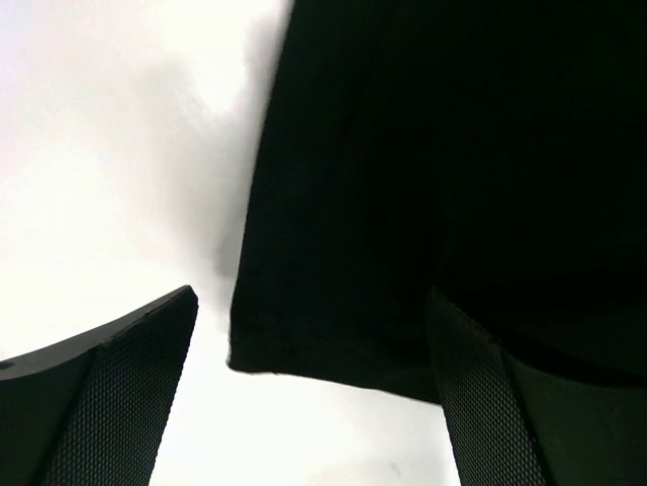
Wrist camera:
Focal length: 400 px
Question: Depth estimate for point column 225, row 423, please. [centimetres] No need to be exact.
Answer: 23 cm

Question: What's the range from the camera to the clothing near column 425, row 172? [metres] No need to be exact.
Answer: 0.12 m

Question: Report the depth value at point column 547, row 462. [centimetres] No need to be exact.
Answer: 7 cm

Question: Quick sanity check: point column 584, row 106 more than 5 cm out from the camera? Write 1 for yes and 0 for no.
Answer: 1

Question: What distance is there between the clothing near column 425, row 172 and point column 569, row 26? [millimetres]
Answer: 50 mm

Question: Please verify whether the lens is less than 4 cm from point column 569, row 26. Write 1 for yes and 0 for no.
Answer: 0

